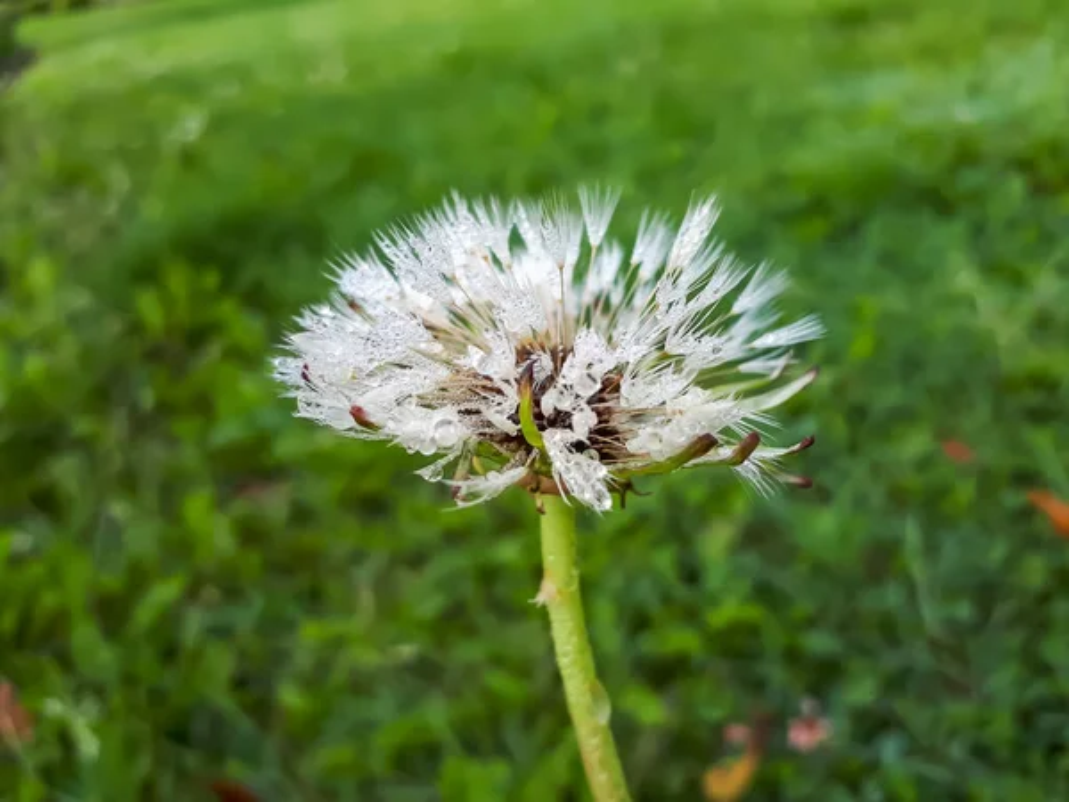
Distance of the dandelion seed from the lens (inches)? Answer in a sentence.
The distance from the camera to the dandelion seed comes out to 4.8 in.
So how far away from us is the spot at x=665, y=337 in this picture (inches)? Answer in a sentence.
The z-distance from the camera to the spot at x=665, y=337 is 4.8 in.
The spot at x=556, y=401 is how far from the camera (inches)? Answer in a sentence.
The depth of the spot at x=556, y=401 is 4.5 in.
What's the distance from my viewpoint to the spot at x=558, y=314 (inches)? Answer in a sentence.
Looking through the camera, the spot at x=558, y=314 is about 4.9 in away.
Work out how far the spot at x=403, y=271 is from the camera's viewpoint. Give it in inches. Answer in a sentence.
From where the picture was taken, the spot at x=403, y=271 is about 4.9 in away.
